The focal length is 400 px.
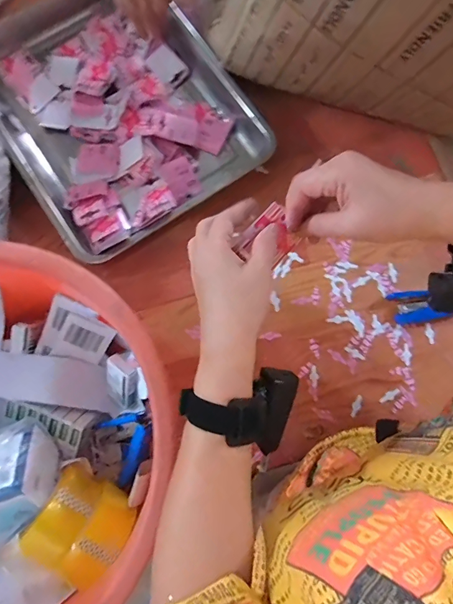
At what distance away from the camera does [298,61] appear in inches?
21.72

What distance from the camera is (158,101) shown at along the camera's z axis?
0.646 metres

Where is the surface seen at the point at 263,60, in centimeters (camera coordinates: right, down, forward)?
(5.5, -35.0, 58.7)

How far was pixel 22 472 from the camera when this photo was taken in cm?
43.0

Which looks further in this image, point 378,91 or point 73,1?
point 73,1

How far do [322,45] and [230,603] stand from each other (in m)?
0.581

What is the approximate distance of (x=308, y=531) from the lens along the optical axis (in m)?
0.273

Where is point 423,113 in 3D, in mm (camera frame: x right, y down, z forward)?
(280, -267, 562)

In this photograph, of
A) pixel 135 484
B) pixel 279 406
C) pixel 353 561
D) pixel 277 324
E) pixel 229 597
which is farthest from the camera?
pixel 277 324

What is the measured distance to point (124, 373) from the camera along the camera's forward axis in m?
0.496

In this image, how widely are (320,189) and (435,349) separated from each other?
371 mm

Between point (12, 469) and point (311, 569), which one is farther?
point (12, 469)

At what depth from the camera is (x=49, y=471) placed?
18.77 inches

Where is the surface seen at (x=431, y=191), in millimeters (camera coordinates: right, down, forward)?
(160, -86, 308)

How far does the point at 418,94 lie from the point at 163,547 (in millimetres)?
588

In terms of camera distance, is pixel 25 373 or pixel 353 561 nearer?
pixel 353 561

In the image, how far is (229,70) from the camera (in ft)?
2.107

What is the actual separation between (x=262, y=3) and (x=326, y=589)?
60.4cm

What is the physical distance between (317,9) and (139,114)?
0.297 m

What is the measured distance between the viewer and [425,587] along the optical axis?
19.0 centimetres

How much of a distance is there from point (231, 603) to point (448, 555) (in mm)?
141

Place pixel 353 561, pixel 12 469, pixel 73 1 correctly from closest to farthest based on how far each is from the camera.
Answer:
pixel 353 561 → pixel 12 469 → pixel 73 1

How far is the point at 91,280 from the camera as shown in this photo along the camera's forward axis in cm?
45.8
